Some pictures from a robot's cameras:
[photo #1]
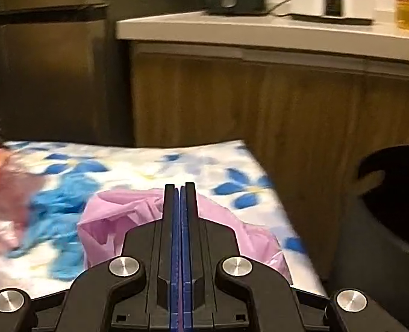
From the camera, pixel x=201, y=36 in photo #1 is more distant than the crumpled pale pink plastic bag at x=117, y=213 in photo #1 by 70.4 centimeters.
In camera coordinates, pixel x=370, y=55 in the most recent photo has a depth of 71.0 centimeters.
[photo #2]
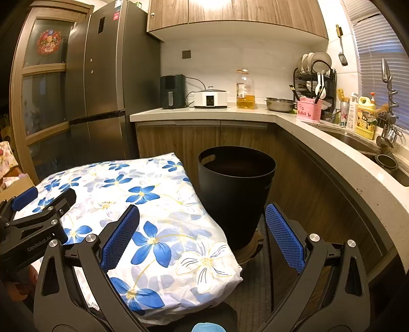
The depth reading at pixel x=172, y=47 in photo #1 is 90.5 centimeters.
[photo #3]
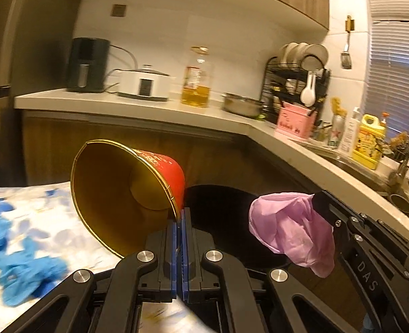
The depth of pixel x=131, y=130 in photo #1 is 107.4 centimeters.
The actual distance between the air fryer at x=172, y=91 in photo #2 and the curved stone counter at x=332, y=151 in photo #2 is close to 120.7 centimeters.
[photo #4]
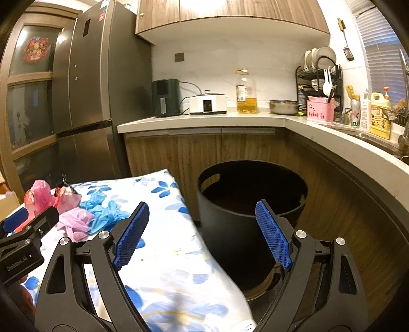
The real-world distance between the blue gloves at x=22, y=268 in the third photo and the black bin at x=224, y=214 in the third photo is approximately 37.8 centimeters.
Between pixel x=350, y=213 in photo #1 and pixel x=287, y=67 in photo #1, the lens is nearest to pixel x=350, y=213 in photo #1.
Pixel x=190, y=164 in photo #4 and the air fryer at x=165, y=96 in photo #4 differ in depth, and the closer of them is pixel x=190, y=164 in photo #4.
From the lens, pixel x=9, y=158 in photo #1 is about 29.6 centimeters away.
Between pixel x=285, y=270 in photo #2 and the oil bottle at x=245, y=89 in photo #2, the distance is 122.4 centimeters.
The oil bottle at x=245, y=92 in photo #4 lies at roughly 100.2 centimeters from the camera.
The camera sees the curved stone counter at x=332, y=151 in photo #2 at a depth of 27.4 centimeters.
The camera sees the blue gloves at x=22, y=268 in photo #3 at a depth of 14.5 centimeters.
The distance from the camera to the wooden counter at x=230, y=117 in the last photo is 75.6 centimeters.
